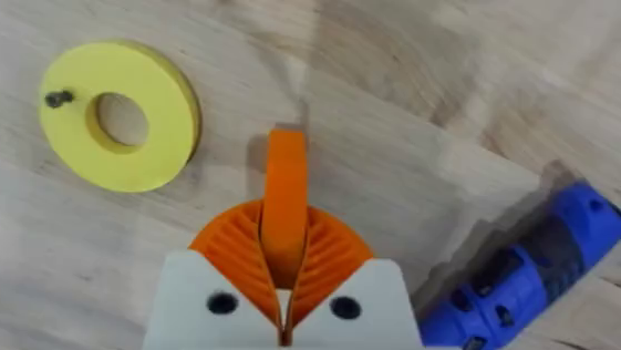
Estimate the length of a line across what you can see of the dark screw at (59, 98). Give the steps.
Real span ~ 1.5 cm
Endpoints: (46, 102), (74, 95)
Apparent span = sqrt((74 - 46)**2 + (102 - 95)**2) = 29 px
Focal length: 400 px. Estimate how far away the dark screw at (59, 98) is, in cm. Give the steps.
Depth = focal length * real span / apparent span = 400 * 1.5 / 29 = 20.7 cm
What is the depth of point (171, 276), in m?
0.148
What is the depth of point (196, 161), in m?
0.258
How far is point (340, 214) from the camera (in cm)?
27.2
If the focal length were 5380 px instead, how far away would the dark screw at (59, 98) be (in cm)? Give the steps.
Depth = focal length * real span / apparent span = 5380 * 1.5 / 29 = 278.3 cm
